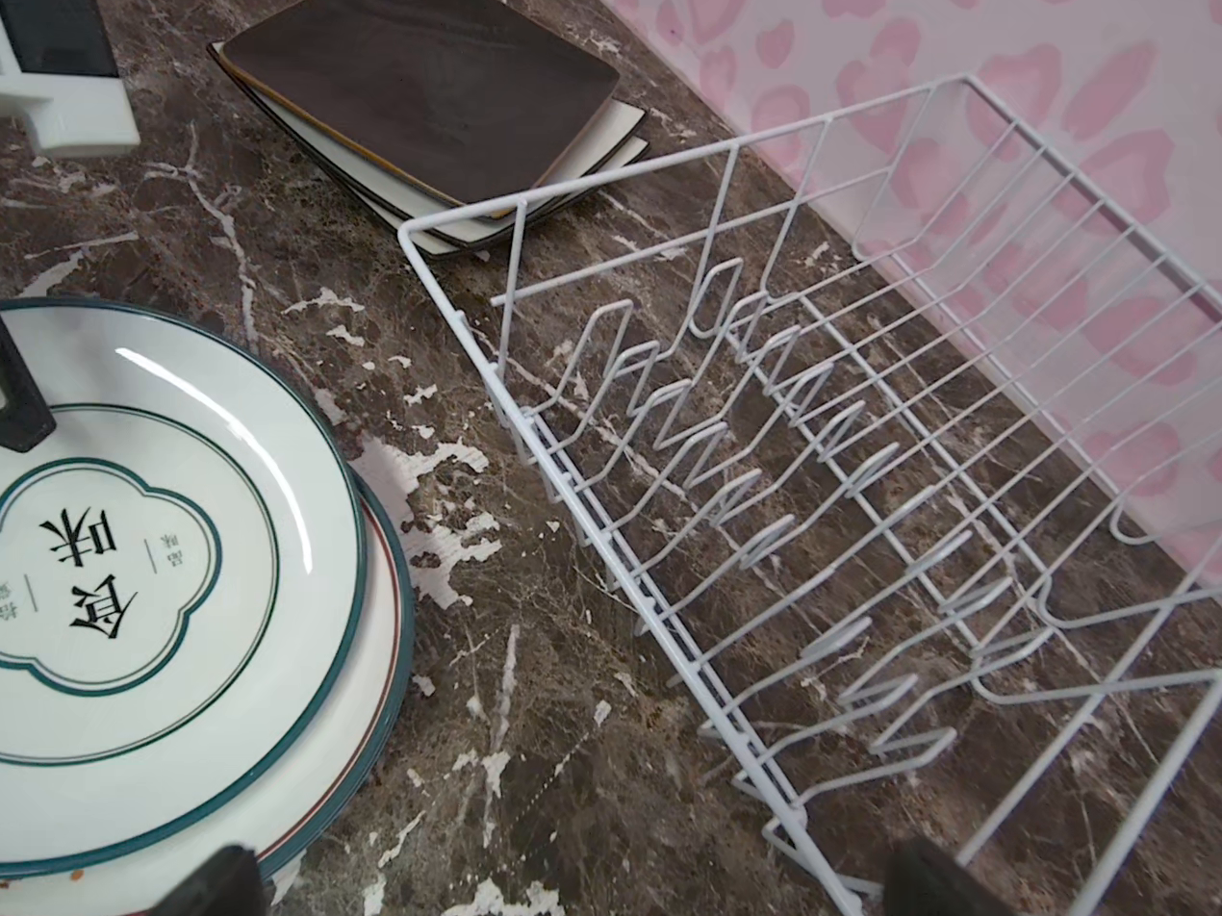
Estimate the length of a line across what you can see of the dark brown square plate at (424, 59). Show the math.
True size ≈ 20.0 cm
Opposite edges: (302, 1), (561, 154)
Apparent size = √((561 − 302)² + (154 − 1)²) = 301 px
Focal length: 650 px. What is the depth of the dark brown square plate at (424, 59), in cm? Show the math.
Distance from the camera = focal length × true size / apparent size = 650 × 20.0 / 301 = 43.2 cm
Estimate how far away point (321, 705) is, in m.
0.26
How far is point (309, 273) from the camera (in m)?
0.39
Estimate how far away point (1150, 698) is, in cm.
39.8
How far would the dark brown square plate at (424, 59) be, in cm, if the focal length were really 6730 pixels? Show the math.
Distance from the camera = focal length × true size / apparent size = 6730 × 20.0 / 301 = 447.2 cm
